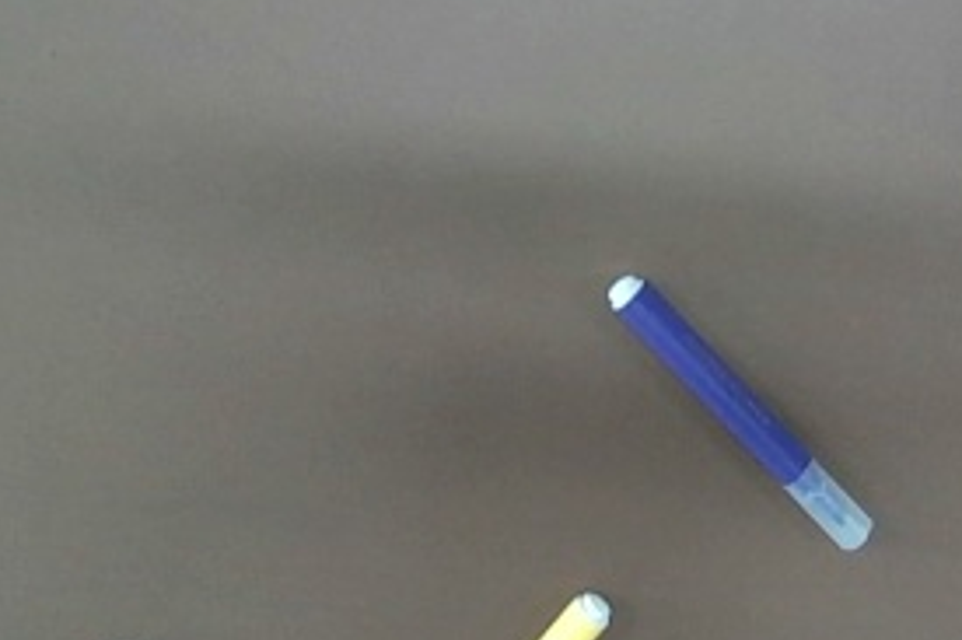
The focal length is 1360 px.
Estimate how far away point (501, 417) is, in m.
0.503
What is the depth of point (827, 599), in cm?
51.3
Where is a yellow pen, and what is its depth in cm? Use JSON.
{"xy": [585, 617], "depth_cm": 50.5}
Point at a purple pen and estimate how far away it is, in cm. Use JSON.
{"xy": [648, 313], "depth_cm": 48.8}
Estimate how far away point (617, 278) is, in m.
0.493
